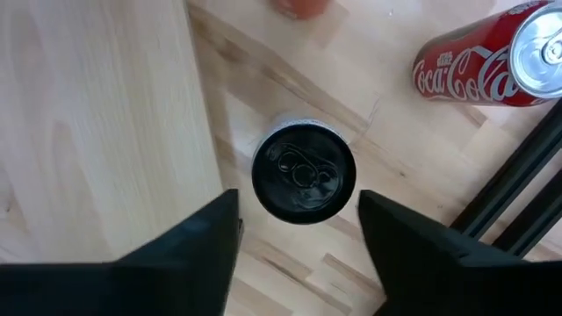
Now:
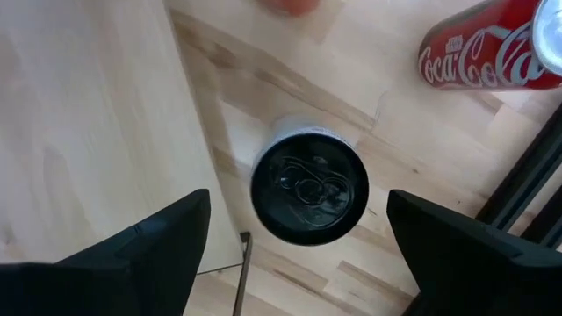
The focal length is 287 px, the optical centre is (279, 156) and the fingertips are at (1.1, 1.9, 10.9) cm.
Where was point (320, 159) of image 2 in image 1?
[316, 148]
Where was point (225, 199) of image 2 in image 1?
[223, 187]
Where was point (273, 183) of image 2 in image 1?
[272, 165]
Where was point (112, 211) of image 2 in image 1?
[116, 191]
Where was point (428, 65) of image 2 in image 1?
[421, 76]
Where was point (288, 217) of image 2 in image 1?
[283, 198]
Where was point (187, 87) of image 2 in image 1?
[197, 75]
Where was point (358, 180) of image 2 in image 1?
[347, 169]
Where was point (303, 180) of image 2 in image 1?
[299, 165]
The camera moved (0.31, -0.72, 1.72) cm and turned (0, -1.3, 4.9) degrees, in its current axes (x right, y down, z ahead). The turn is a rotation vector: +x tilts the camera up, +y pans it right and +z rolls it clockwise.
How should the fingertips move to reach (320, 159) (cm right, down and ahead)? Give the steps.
In image 1: (316, 148)
Lens distortion: small
With the camera's turn undone = (316, 148) rotated by (0, 1.3, -4.9) degrees = (322, 145)
Disparity in y = 145 - 159 = -14 px
Pixels from centre = 145 - 156 = -11 px
Depth = (focal length * move down - pixels from centre * move ahead) / disparity = (287 * (-0.72) - (-11) * 1.72) / (-14) = (-206.64 - (-18.92)) / (-14) = -187.72 / (-14) = 13.4 cm
Right of the camera = (x - centre x) * depth / focal length = (320 - 279) * 13.4 / 287 = 1.9 cm
Down from the camera = (y - centre y) * depth / focal length = (159 - 156) * 13.4 / 287 = 0.1 cm
From the fingertips = (right, down, depth) - fingertips = (1.9, 0.1, 13.4) - (1.1, 1.9, 10.9) = (0.8, -1.8, 2.5) cm
If I closed now, would that point be between the fingertips? no
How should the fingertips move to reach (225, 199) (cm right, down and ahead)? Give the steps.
In image 1: (223, 187)
Lens distortion: small
With the camera's turn undone = (223, 187) rotated by (0, 1.3, -4.9) degrees = (233, 191)
Disparity in x = 233 - 225 = 8 px, too small to triangulate
Depth by eye ≈ 25.1 cm
Right of the camera = (x - centre x) * depth / focal length = (225 - 279) * 25.1 / 287 = -4.7 cm
Down from the camera = (y - centre y) * depth / focal length = (199 - 156) * 25.1 / 287 = 3.8 cm
From the fingertips = (right, down, depth) - fingertips = (-4.7, 3.8, 25.1) - (1.1, 1.9, 10.9) = (-5.8, 1.9, 14.2) cm
If I closed now, would that point be between the fingertips? no
